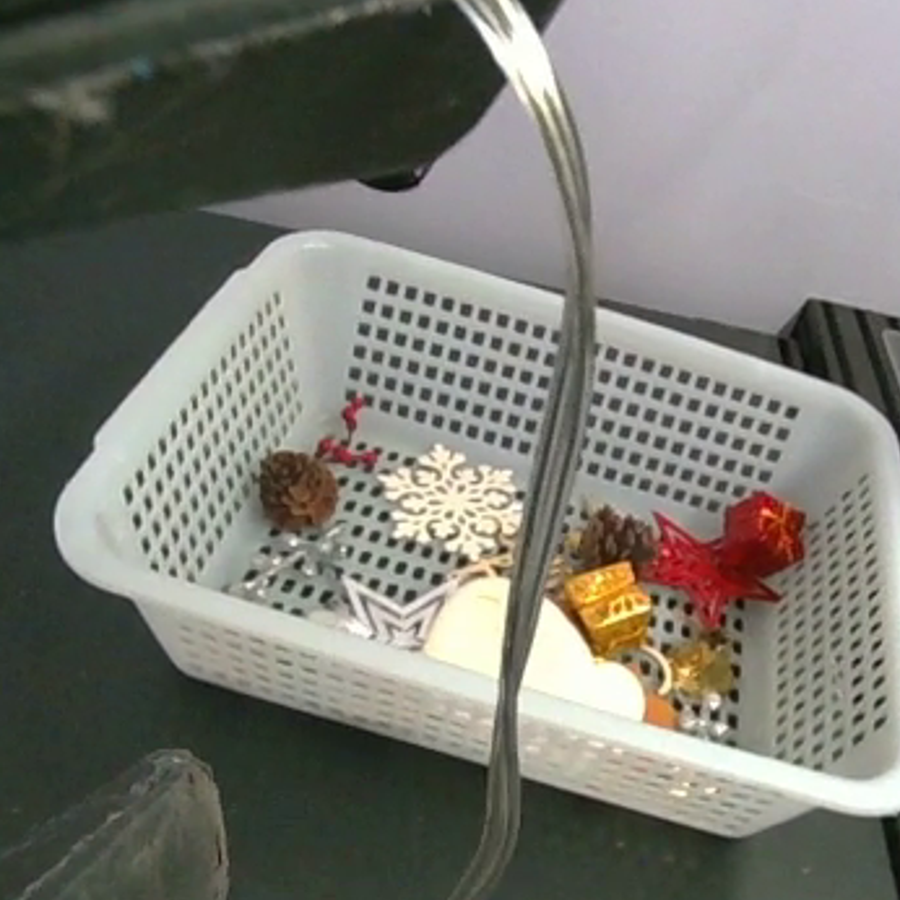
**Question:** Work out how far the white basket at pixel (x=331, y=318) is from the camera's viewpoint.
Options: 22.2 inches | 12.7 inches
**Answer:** 22.2 inches

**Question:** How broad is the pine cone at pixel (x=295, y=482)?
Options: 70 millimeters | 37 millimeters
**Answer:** 37 millimeters

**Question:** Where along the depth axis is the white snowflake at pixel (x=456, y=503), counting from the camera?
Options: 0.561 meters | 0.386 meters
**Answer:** 0.561 meters

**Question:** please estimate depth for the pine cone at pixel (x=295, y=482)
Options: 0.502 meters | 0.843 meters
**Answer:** 0.502 meters

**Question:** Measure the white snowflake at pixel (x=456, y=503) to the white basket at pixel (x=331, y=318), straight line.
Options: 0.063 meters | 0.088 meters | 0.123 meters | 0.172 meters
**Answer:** 0.123 meters

